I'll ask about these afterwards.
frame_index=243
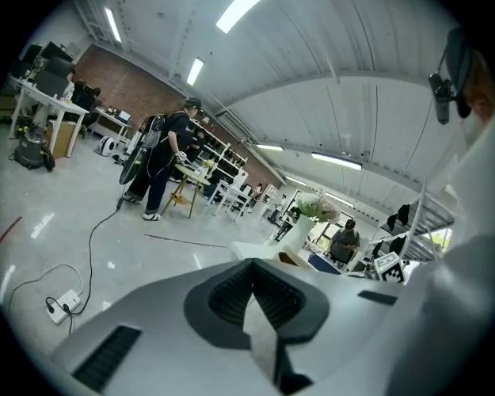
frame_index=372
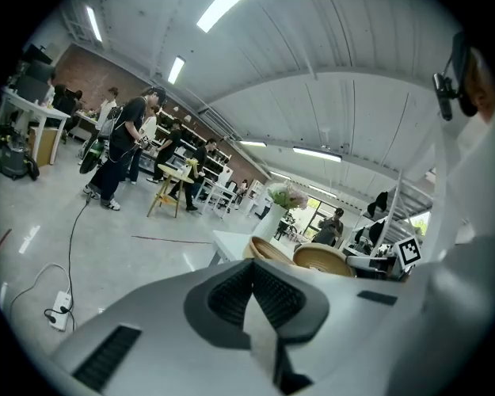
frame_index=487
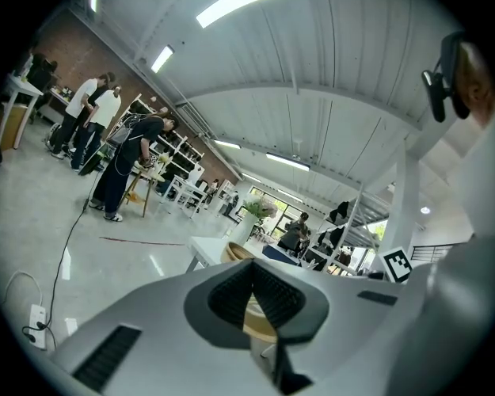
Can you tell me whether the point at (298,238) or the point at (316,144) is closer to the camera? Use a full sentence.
In the depth comparison of the point at (298,238) and the point at (316,144), the closer one is the point at (316,144).
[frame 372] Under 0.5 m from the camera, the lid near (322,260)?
yes
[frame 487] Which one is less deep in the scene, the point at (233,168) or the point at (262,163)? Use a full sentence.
In the depth comparison of the point at (233,168) and the point at (262,163), the closer one is the point at (262,163).
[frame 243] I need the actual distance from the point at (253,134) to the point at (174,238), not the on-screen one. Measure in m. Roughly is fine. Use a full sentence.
The Euclidean distance from the point at (253,134) to the point at (174,238) measures 4.1 m.
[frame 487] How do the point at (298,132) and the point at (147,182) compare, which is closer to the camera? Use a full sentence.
Between the point at (298,132) and the point at (147,182), the one closer to the camera is the point at (298,132).
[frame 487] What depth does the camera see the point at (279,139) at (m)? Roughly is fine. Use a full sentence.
The distance between the camera and the point at (279,139) comes out to 2.8 m.
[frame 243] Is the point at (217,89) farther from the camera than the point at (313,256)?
yes
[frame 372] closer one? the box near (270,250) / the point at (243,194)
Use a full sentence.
The nearer to the camera, of the box near (270,250) and the point at (243,194), is the box near (270,250).
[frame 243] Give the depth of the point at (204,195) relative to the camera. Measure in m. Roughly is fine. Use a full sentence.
The photo places the point at (204,195) at a depth of 3.7 m.
